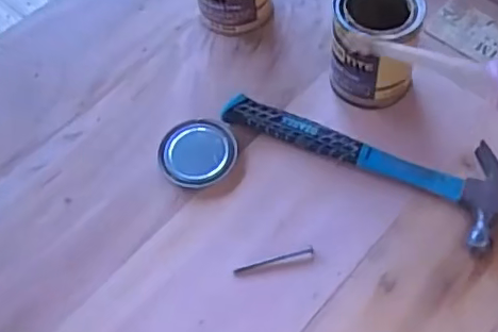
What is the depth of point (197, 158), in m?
0.587
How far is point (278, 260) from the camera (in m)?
0.526
